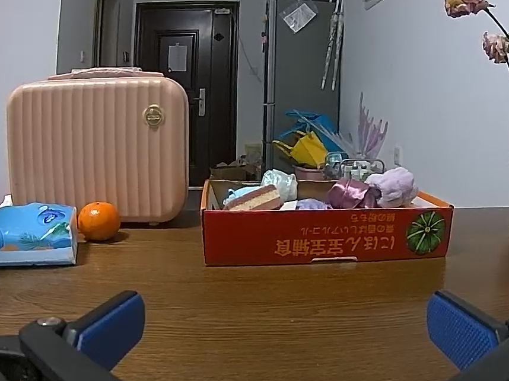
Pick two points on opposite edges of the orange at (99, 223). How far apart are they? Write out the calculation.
Real size ≈ 5.7 cm
Opposite edges: (99, 201), (99, 242)
Apparent size = 242 − 201 = 41 px
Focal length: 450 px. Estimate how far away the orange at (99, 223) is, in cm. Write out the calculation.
Distance = focal length × real size ÷ apparent size = 450 × 5.7 ÷ 41 = 62.6 cm
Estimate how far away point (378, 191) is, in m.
0.61
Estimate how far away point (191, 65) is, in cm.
472.5
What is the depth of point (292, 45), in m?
3.14
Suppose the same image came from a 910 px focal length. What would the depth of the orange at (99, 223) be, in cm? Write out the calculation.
Distance = focal length × real size ÷ apparent size = 910 × 5.7 ÷ 41 = 126.5 cm
